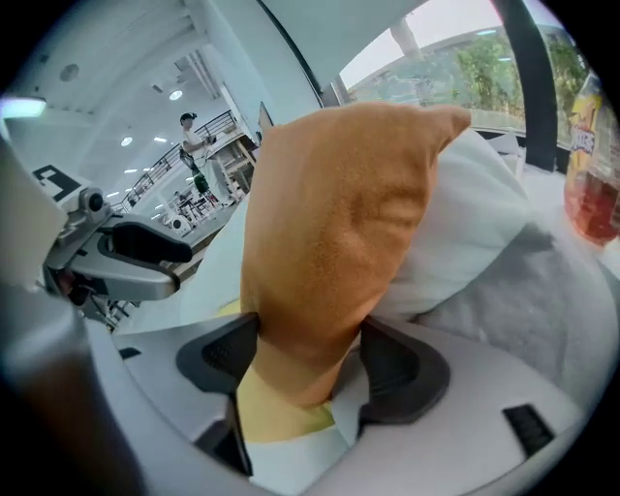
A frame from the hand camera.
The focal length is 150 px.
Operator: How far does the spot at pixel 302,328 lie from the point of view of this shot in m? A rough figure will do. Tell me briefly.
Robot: It's roughly 0.07 meters from the lens.
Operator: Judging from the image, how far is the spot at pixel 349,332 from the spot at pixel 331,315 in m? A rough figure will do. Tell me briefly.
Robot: Approximately 0.02 meters.
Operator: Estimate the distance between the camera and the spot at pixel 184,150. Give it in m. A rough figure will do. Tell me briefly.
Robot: 1.53 meters or so.
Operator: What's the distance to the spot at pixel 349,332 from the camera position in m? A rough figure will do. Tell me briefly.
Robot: Roughly 0.07 meters.
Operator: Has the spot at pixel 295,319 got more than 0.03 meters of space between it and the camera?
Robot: yep
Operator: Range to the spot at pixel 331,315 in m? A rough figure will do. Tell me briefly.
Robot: I'd estimate 0.07 meters.
